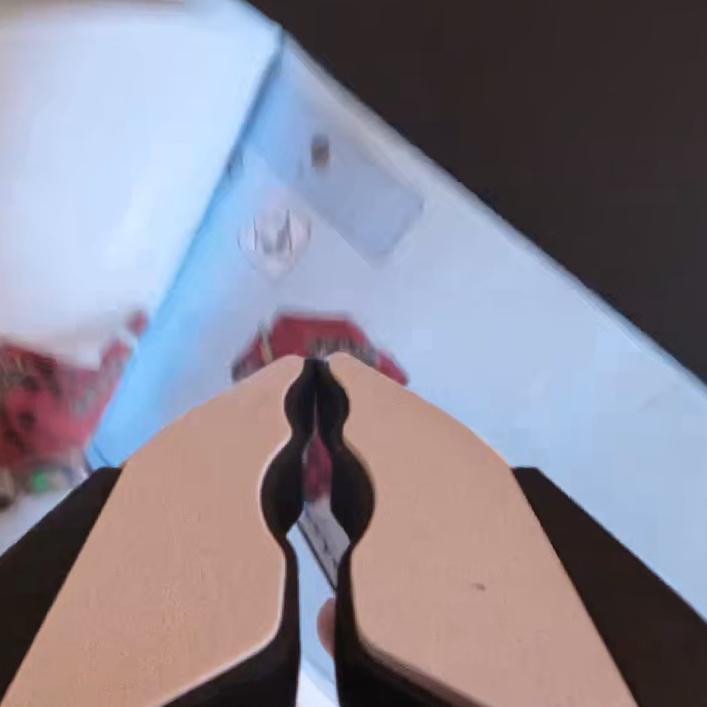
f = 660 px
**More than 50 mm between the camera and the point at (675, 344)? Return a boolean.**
True

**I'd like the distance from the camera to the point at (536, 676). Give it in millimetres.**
Roughly 66 mm.

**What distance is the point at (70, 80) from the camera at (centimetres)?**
Roughly 13.6 cm.

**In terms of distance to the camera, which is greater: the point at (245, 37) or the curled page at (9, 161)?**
The point at (245, 37).

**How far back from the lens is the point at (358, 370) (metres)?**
Roughly 0.119 m.

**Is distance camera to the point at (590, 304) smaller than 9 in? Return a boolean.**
True

